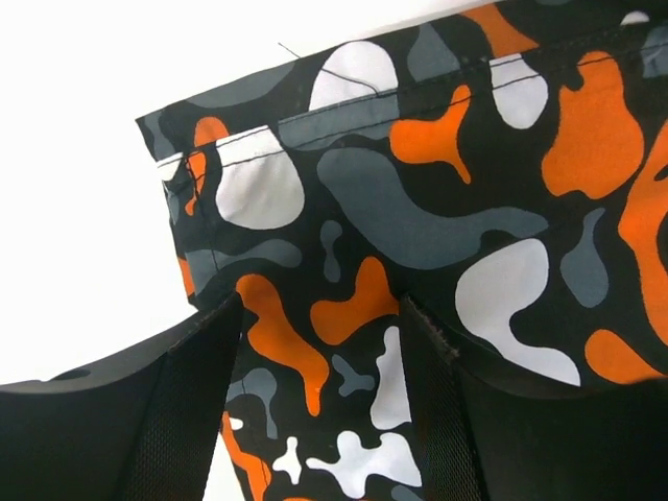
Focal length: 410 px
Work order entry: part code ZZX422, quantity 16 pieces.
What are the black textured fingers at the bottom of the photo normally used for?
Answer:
They are normally used for gripping and holding objects.
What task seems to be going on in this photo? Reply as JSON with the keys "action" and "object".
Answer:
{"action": "handling", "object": "patterned cloth item"}
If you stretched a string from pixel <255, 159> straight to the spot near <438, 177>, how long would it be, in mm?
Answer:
~62 mm.
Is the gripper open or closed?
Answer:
The gripper is open, with a gap between its fingers.
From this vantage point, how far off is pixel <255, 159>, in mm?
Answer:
~138 mm.
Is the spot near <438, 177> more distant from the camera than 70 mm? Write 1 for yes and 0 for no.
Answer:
1
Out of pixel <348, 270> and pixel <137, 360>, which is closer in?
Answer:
Pixel <137, 360>.
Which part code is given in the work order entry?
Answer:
The part code is ZZX422.
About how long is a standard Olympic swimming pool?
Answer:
A standard Olympic swimming pool is 50 metres long.
